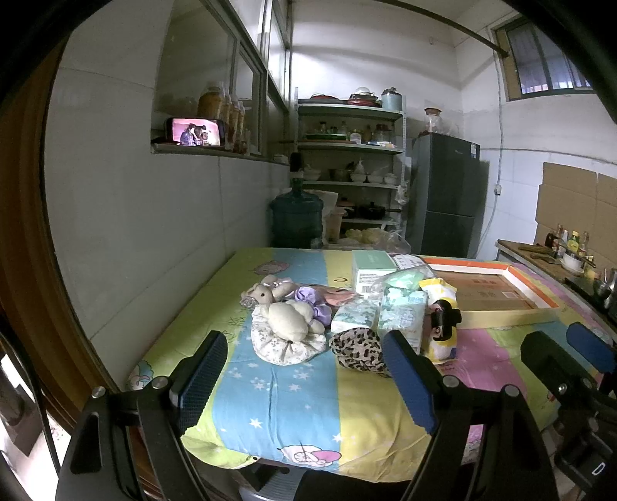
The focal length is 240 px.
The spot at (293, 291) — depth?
The spot at (293, 291) sits about 37.9 centimeters away.
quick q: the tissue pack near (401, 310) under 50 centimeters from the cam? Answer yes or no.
yes
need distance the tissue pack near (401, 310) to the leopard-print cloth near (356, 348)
My estimate is 6.0 centimeters.
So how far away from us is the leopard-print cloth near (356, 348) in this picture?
20.8 centimeters.
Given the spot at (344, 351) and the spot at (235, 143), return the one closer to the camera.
It looks like the spot at (344, 351) is nearer.
